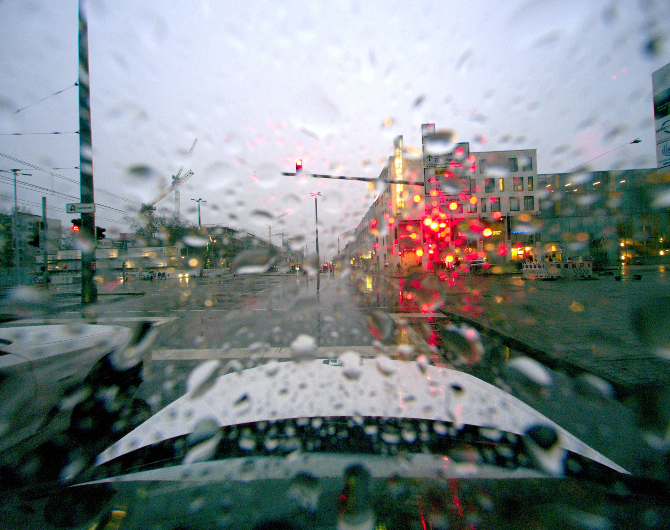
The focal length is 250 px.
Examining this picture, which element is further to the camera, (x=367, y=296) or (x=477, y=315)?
(x=367, y=296)

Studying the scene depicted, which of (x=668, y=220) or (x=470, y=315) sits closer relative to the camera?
(x=470, y=315)

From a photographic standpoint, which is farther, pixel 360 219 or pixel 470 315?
pixel 360 219

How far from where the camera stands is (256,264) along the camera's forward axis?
74.8 m

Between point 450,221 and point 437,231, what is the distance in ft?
12.3

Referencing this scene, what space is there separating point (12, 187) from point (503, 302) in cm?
1837

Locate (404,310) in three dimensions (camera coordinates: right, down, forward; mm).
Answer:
(2087, 1497, 8030)

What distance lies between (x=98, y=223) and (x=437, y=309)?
14406mm

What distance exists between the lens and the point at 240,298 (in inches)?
455

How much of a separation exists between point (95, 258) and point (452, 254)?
46.4m

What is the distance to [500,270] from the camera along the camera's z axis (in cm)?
2421

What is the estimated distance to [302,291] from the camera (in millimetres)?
40183

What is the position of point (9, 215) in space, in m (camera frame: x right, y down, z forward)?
(-12.55, -1.81, 9.53)

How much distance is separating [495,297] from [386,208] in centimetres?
580

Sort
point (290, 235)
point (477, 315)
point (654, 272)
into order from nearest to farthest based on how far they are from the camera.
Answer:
point (477, 315) → point (654, 272) → point (290, 235)

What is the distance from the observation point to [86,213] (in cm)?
1071

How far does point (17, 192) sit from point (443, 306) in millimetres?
16468

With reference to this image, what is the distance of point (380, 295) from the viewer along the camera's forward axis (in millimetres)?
56732

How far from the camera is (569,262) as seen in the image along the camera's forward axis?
15458 mm

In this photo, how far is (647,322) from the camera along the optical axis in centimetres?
508

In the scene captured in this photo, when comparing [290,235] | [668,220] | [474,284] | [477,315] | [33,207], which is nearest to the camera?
[477,315]

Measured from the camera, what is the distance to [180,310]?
27.7ft

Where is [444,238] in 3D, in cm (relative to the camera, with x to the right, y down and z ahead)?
(2044, -476, 4870)
